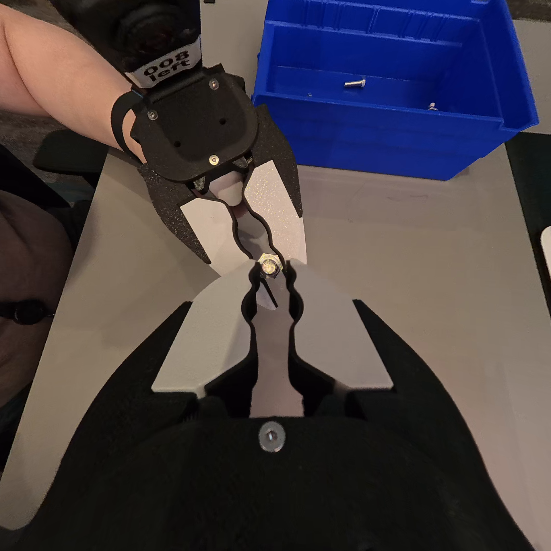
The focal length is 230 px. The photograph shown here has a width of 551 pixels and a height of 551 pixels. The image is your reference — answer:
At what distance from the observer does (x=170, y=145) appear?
0.14 m

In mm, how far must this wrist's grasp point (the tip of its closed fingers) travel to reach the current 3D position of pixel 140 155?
173

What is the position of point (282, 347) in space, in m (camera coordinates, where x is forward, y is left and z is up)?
(0.258, -0.008, -0.080)

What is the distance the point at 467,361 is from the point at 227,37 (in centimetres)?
59.2

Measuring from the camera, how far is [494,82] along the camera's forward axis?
10.81 inches

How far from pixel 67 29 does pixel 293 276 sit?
2401mm

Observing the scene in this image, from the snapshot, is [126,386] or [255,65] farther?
[255,65]

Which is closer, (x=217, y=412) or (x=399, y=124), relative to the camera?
(x=217, y=412)

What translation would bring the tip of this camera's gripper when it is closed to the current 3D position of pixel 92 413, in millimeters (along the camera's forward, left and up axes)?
(-87, 45, -41)

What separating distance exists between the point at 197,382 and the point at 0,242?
387mm

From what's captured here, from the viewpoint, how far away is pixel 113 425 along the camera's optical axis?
5.6 centimetres

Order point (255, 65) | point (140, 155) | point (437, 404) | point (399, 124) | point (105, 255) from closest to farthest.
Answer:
point (437, 404) → point (140, 155) → point (399, 124) → point (105, 255) → point (255, 65)

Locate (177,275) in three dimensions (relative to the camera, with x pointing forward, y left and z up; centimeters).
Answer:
(27.4, 11.6, 0.0)

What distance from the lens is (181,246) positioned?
0.28 m

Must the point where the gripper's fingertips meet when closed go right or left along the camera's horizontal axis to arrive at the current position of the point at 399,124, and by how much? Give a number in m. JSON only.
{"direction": "right", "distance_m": 0.131}

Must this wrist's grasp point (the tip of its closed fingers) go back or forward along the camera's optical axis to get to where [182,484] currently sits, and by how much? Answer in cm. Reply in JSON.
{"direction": "back", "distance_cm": 10.2}

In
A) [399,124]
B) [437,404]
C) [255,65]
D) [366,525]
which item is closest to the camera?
[366,525]

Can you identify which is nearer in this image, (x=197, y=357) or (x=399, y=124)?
(x=197, y=357)

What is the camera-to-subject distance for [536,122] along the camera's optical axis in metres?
0.23

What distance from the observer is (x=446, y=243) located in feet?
0.99

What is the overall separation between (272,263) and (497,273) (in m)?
0.32

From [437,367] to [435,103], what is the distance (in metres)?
0.40

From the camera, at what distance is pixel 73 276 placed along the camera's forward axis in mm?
267

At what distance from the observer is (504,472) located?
9.22 inches

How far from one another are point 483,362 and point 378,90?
1.355 ft

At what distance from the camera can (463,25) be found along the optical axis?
312 millimetres

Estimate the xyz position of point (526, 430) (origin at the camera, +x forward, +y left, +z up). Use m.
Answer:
(0.245, -0.267, -0.165)
